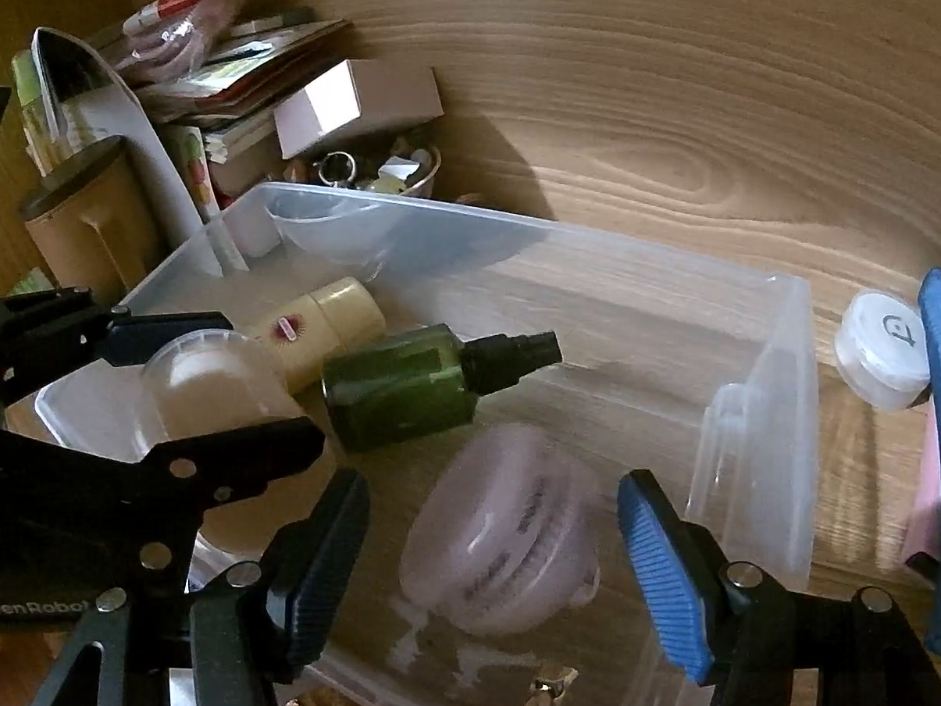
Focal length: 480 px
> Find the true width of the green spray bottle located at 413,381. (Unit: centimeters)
It measures about 4.1 cm.
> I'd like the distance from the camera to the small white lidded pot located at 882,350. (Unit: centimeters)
Approximately 18.6 cm.
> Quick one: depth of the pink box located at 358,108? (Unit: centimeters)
Maybe 20.9 cm.
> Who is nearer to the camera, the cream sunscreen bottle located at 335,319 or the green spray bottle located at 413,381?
The closer one is the green spray bottle.
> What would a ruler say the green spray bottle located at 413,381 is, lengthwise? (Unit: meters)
Roughly 0.093 m.
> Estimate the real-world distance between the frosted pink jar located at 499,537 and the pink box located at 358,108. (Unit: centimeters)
20.5 cm
